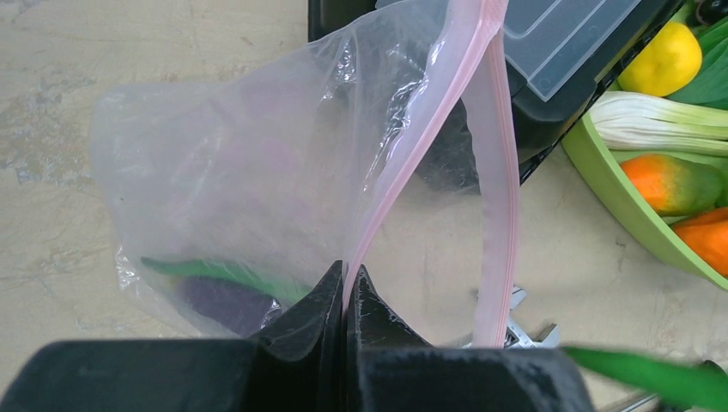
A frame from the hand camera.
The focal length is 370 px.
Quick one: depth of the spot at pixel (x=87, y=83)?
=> 378 millimetres
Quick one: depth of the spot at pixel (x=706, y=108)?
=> 396 millimetres
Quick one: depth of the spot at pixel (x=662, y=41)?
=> 363 millimetres
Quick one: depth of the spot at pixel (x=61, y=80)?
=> 376 millimetres
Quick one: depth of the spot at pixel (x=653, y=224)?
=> 329 millimetres
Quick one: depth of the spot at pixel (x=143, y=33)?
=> 389 millimetres
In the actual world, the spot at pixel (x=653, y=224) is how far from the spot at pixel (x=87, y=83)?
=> 567 millimetres
